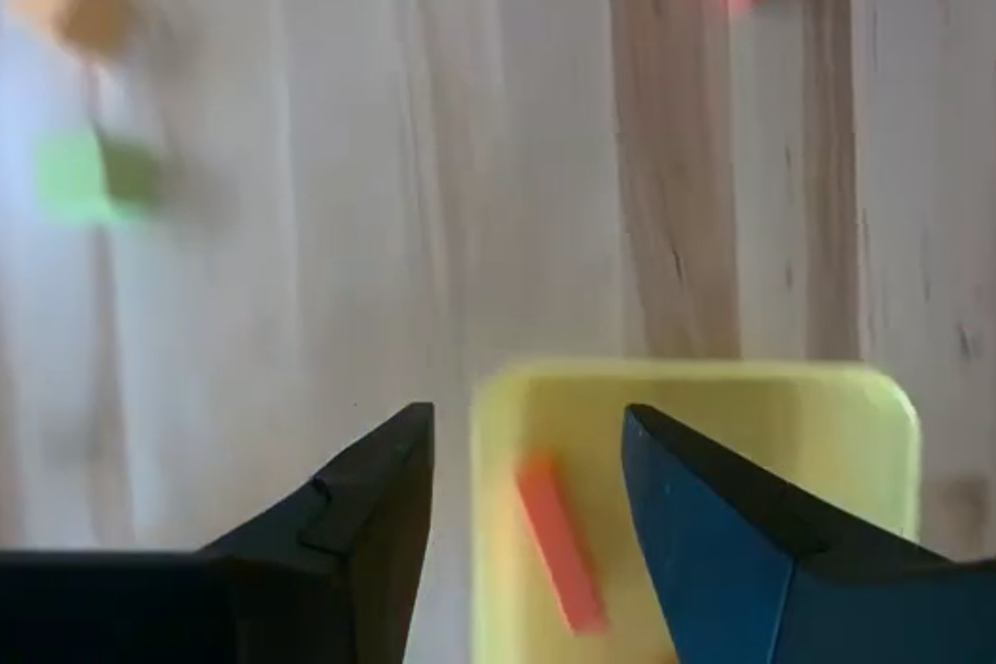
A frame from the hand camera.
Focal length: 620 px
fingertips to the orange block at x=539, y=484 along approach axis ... 3.9 inches
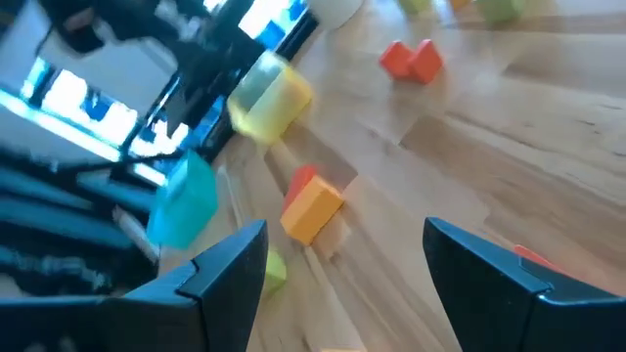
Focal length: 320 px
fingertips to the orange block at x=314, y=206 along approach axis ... 7.2 inches
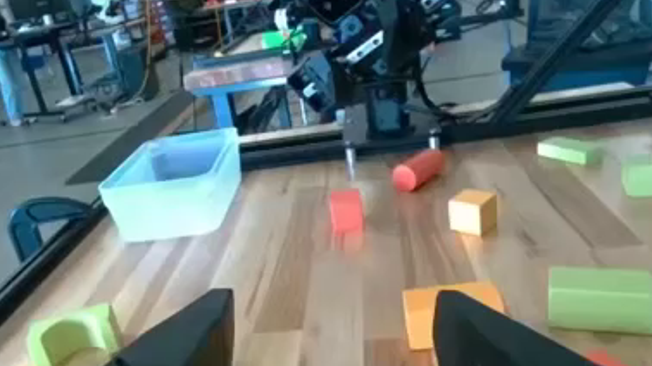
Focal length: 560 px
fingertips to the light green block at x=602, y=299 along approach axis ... 8.1 inches
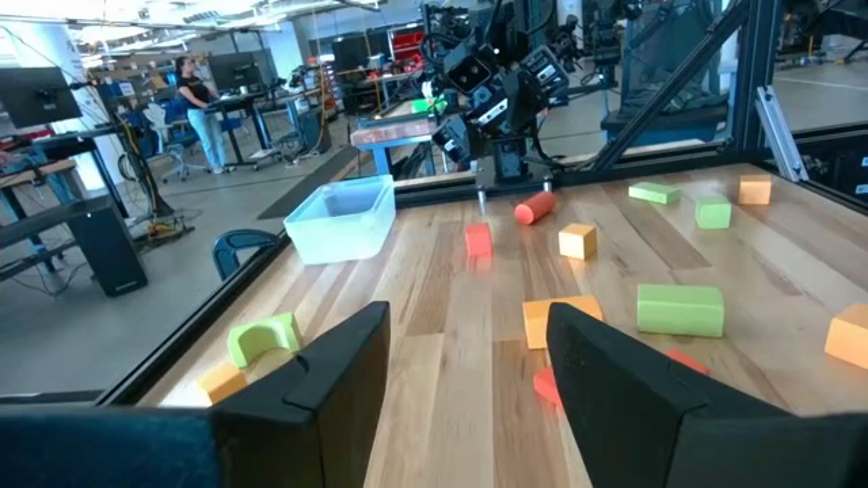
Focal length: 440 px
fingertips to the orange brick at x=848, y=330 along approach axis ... 6.2 inches
